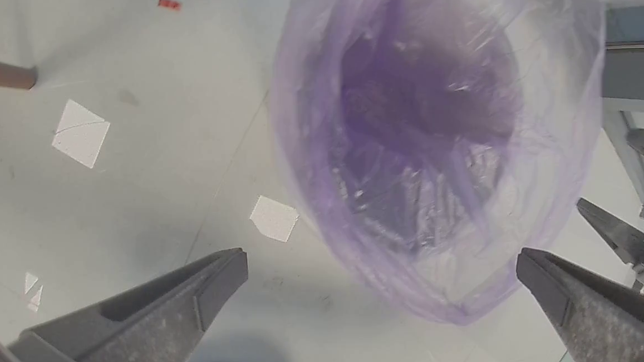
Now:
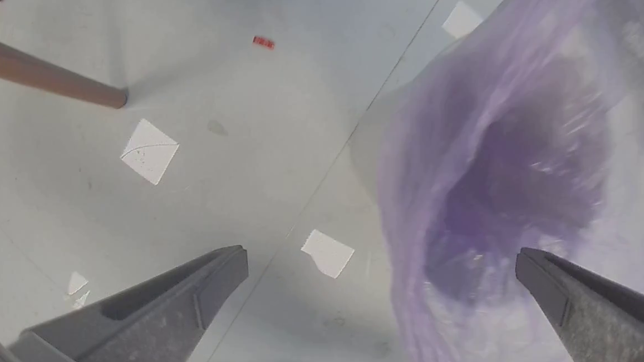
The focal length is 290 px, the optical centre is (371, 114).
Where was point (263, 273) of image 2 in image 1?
[194, 241]
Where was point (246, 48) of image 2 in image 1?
[151, 11]
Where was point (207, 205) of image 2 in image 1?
[129, 179]
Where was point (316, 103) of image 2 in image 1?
[228, 63]
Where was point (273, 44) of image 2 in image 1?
[178, 5]
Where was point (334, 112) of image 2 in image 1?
[248, 70]
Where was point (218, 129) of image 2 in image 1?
[131, 99]
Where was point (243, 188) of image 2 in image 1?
[163, 157]
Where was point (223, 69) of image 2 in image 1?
[131, 35]
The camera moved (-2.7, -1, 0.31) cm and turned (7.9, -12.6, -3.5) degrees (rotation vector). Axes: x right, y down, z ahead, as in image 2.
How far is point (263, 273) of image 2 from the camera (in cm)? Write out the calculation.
Match in image 1: (194, 241)
Lens distortion: too large to triangulate
Estimated depth ≈ 37.2 cm
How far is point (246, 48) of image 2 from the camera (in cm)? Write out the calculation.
Match in image 1: (151, 11)
Lens distortion: too large to triangulate
Estimated depth ≈ 37.1 cm
